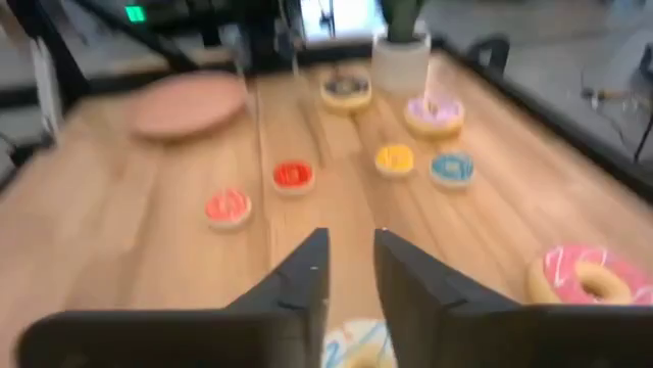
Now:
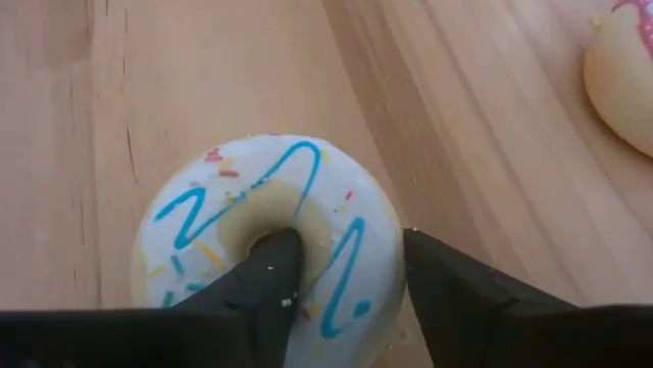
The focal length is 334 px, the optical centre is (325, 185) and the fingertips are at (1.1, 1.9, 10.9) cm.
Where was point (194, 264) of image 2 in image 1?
out of view
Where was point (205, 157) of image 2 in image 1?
[340, 329]
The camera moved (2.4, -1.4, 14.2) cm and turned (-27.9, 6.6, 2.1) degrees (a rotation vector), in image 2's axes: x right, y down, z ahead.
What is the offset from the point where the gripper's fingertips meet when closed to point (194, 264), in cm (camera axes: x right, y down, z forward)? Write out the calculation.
Same point in image 1: out of view, so can't triangulate
Depth by eye ≈ 9.5 cm
Right of the camera = (x − centre x) × depth / focal length = (194 − 325) × 9.5 / 334 = -3.7 cm
Down from the camera = (y − centre y) × depth / focal length = (264 − 185) × 9.5 / 334 = 2.2 cm
From the fingertips = (right, down, depth) − fingertips = (-3.7, 2.2, 9.5) − (1.1, 1.9, 10.9) = (-4.8, 0.3, -1.4) cm
Between the fingers? maybe
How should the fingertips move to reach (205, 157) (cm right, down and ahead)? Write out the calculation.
Same point in image 1: (340, 329)
Lens distortion: small
With the camera's turn undone = (340, 329) rotated by (27.9, -6.6, -2.1) degrees = (303, 158)
Parallax in x = 303 − 205 = 98 px
Pixels from centre = 303 − 325 = -22 px
Depth = (focal length × move right − pixels from centre × move ahead) / parallax = (334 × 2.4 − (-22) × 14.2) / 98 = (801.6 − (-312.4)) / 98 = 1114 / 98 = 11.4 cm
Right of the camera = (x − centre x) × depth / focal length = (205 − 325) × 11.4 / 334 = -4.1 cm
Down from the camera = (y − centre y) × depth / focal length = (157 − 185) × 11.4 / 334 = -1.0 cm
From the fingertips = (right, down, depth) − fingertips = (-4.1, -1.0, 11.4) − (1.1, 1.9, 10.9) = (-5.2, -2.9, 0.5) cm
Between the fingers? no
